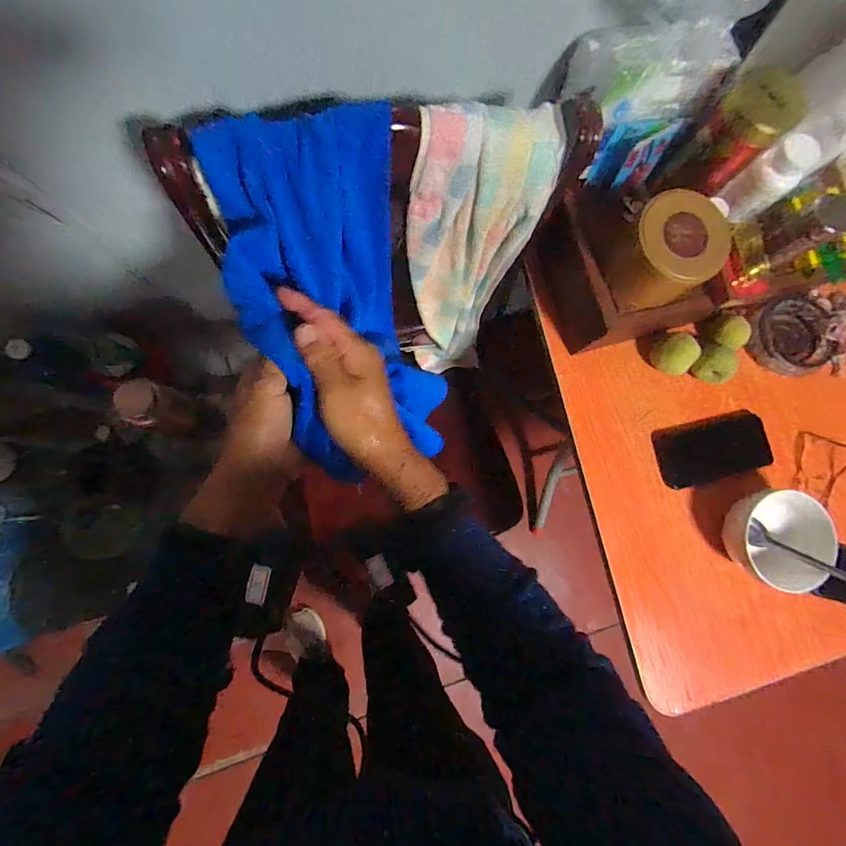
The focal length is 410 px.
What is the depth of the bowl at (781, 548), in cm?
55.4
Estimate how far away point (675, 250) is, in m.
0.428
